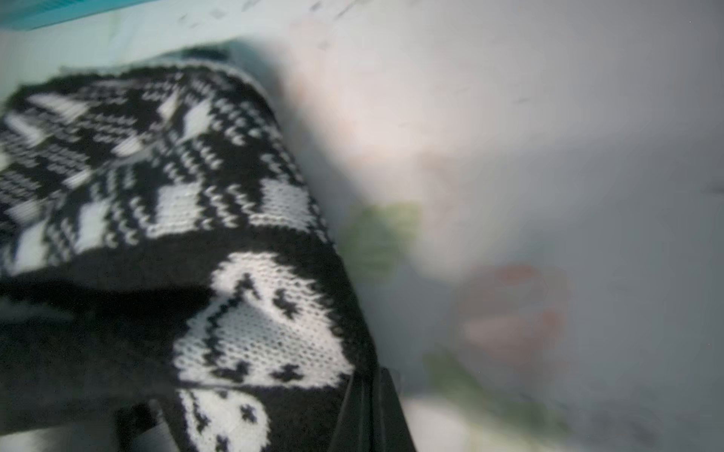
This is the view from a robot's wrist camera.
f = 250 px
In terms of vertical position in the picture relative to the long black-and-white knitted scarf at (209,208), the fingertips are further down.
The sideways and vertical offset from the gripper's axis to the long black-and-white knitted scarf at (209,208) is 6 cm left and 5 cm up.
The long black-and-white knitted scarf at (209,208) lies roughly 8 cm from the fingertips.
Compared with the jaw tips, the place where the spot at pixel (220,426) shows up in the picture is lower.
